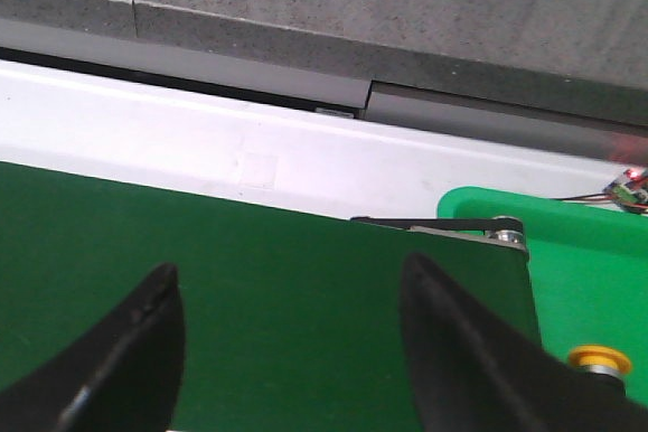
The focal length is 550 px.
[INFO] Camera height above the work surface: 36 centimeters
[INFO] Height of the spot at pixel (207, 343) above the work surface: 6 centimeters
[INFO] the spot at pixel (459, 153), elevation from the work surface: 0 centimeters
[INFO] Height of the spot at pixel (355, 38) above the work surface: 9 centimeters
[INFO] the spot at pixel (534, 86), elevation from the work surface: 8 centimeters
